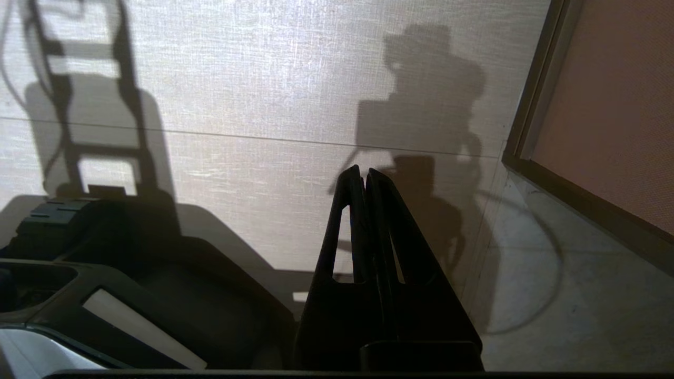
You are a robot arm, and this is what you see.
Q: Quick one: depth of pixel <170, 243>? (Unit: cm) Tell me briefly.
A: 48.7 cm.
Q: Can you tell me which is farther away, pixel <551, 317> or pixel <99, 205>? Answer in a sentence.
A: Pixel <551, 317> sits farther back.
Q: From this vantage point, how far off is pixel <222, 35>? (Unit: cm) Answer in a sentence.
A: It's roughly 38.3 cm from the lens.
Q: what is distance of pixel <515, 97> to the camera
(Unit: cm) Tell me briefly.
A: 40.2 cm or so.
